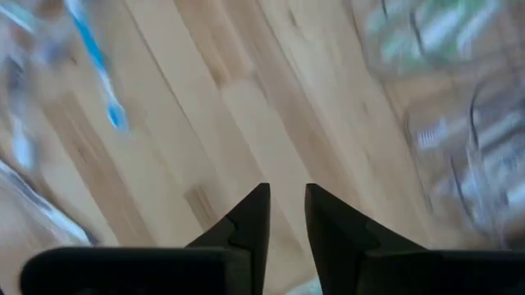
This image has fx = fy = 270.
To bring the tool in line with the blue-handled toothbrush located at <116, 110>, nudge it left.
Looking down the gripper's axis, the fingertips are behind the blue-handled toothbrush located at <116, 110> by 0.181 metres.
